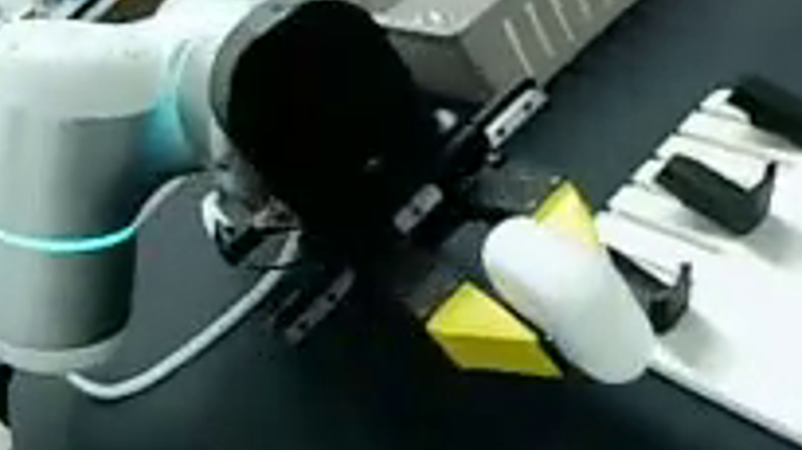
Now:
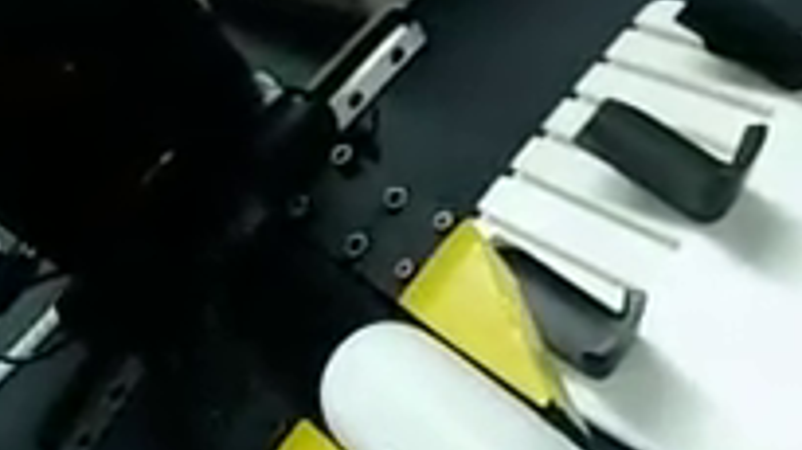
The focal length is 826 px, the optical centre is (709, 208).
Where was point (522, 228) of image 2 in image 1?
[616, 242]
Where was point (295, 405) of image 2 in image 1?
[470, 276]
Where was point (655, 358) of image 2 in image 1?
[699, 322]
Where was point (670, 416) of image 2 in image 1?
[707, 358]
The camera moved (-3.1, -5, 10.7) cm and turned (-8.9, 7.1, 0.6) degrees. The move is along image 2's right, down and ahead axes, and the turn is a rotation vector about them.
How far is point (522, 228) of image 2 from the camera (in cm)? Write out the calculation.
In image 1: (616, 242)
Lens distortion: small
With the camera's turn undone = (616, 242) rotated by (8.9, -7.1, -0.6) degrees = (509, 114)
Disparity in y = 114 - 228 = -114 px
Pixels from centre = 114 - 208 = -94 px
Depth = (focal length * move down - pixels from centre * move ahead) / disparity = (826 * (-5) - (-94) * 10.7) / (-114) = (-4130 - (-1005.8)) / (-114) = -3124.2 / (-114) = 27.4 cm
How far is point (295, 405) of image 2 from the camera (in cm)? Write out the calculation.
In image 1: (470, 276)
Lens distortion: too large to triangulate
Depth: about 12.9 cm
